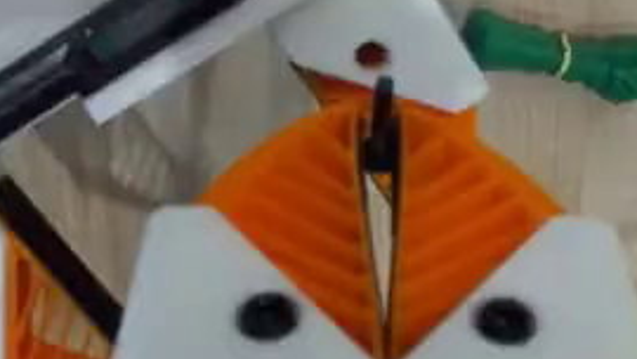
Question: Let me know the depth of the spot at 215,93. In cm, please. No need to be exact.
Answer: 41cm

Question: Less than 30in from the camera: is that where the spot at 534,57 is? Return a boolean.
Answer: true

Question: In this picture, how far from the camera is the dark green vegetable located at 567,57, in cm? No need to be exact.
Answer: 39cm

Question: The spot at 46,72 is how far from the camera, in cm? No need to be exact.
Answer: 21cm

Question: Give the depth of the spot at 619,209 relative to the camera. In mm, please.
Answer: 448mm

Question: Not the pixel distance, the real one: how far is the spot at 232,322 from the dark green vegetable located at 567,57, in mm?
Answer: 290mm

